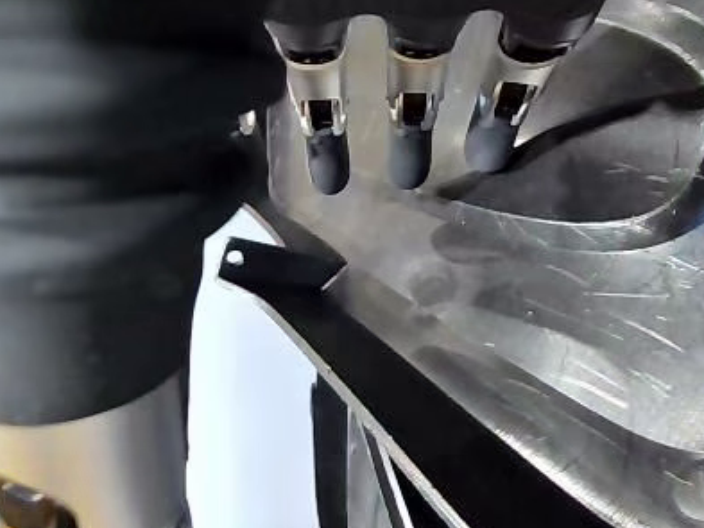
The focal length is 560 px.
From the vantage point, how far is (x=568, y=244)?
17.3 cm

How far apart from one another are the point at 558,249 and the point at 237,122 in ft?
0.440

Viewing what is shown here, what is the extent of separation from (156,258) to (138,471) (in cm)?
3.3

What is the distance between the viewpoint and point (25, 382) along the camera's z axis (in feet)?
0.214

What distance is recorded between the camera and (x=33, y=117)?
0.051 meters

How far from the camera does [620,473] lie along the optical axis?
0.447 ft

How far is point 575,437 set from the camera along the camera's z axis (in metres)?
0.147

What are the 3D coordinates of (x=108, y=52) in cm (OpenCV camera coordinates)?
(-2.1, -1.8, 5.1)

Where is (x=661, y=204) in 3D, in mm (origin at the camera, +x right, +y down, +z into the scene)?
(87, -16, 155)

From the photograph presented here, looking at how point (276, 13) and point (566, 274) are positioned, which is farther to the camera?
point (566, 274)

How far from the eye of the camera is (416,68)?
14.0 cm

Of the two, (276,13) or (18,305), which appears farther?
(276,13)

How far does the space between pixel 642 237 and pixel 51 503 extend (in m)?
0.151

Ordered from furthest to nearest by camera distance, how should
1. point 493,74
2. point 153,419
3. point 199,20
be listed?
point 493,74 → point 153,419 → point 199,20

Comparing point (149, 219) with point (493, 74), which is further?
point (493, 74)

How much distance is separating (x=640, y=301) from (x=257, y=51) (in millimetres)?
132

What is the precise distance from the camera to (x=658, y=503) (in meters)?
0.128

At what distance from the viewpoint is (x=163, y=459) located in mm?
80

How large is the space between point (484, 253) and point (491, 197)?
20 millimetres

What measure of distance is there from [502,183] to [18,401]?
0.532 feet

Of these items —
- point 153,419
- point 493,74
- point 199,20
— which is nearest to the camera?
point 199,20

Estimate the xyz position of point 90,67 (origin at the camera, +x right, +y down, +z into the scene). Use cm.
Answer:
(-2.3, -1.7, 5.1)

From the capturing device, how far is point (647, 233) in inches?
6.15
